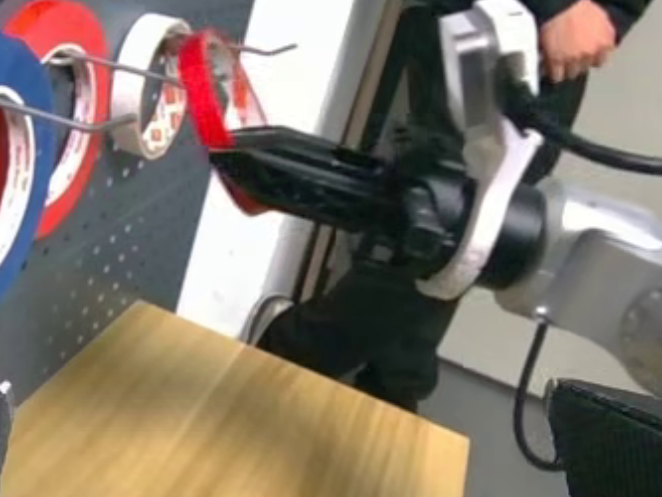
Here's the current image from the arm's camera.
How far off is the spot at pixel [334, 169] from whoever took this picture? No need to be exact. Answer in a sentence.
The spot at pixel [334, 169] has a depth from the camera of 36cm.
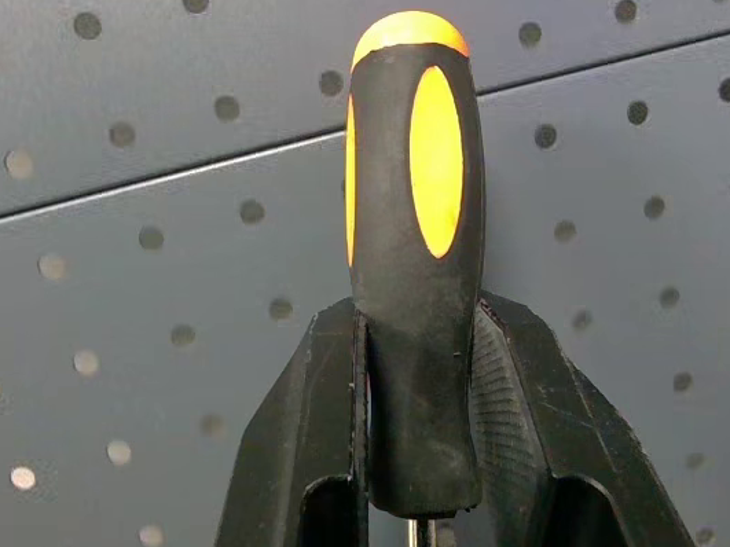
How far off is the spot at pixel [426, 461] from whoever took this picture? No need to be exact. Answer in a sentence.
The spot at pixel [426, 461] has a depth from the camera of 8cm.
